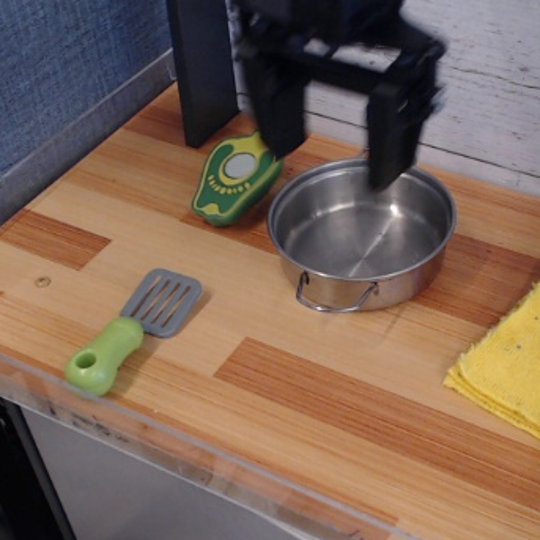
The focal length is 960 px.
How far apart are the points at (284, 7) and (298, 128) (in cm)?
6.0
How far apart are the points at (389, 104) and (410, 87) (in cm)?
1.1
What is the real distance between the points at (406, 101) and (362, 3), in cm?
4.1
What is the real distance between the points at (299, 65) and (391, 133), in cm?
5.3
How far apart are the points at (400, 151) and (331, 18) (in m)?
0.066
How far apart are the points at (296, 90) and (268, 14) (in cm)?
4.5
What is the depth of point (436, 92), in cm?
37.8
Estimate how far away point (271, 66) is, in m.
0.405
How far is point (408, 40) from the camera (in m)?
0.371
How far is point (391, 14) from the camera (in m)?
0.390
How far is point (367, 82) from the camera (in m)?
0.389
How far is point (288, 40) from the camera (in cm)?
41.5
